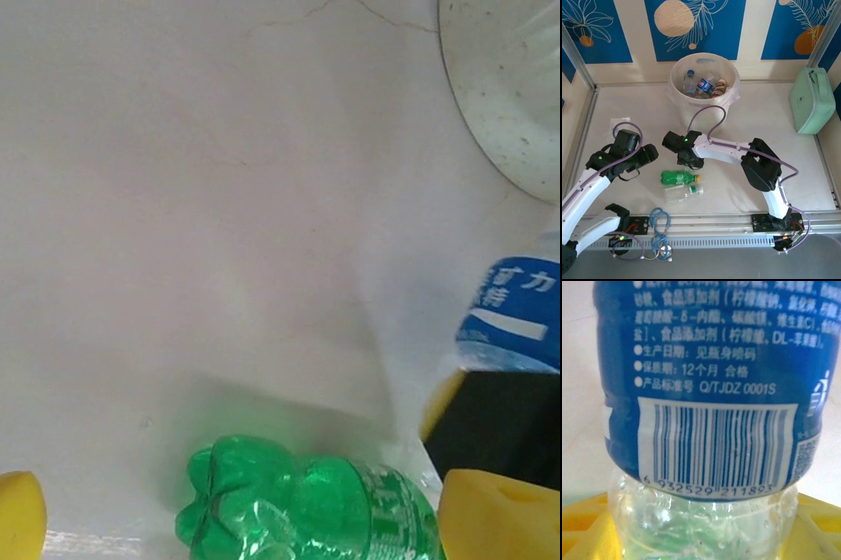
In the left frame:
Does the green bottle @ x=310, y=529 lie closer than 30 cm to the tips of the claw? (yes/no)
Yes
